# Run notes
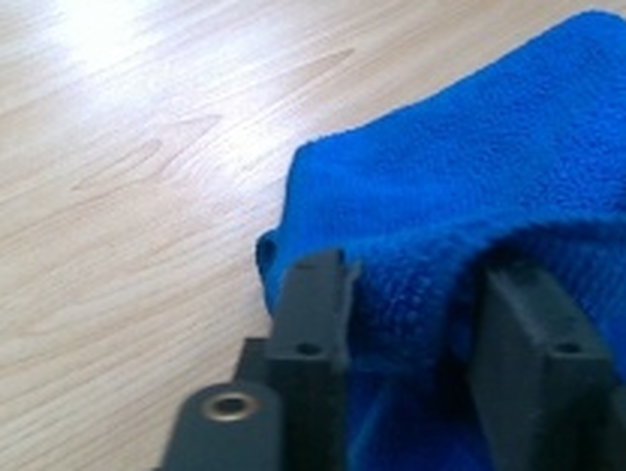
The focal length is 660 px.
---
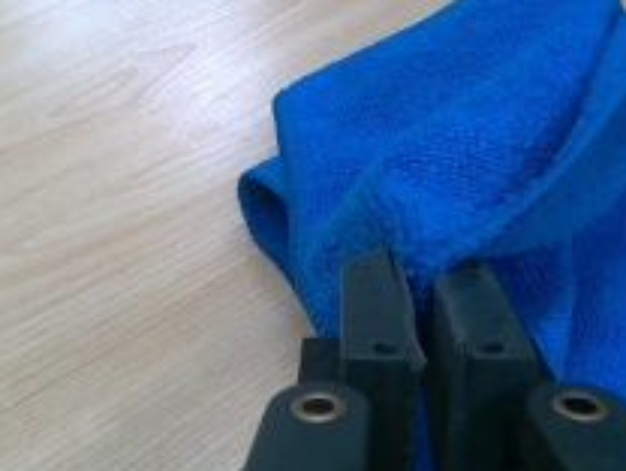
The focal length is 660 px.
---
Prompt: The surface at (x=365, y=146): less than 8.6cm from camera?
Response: no

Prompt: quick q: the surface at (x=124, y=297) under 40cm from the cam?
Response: yes

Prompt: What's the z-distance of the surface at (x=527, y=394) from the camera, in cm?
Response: about 7.4cm

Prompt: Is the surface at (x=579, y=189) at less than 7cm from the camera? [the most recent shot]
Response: no

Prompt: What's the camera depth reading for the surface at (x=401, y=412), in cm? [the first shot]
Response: about 12.3cm

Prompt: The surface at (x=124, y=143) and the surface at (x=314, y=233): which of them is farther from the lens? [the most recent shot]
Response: the surface at (x=124, y=143)

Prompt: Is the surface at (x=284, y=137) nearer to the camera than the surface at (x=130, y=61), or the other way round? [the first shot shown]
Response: the surface at (x=284, y=137)

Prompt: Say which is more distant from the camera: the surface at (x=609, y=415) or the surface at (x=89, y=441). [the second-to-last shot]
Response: the surface at (x=89, y=441)

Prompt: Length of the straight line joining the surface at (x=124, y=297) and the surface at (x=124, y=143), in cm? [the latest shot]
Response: about 6.5cm

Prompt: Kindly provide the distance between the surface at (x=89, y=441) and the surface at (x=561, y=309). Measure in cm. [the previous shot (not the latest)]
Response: about 11.8cm

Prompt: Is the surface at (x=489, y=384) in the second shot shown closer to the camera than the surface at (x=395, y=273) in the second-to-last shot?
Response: yes

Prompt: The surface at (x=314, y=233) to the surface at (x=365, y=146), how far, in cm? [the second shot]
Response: about 3.1cm

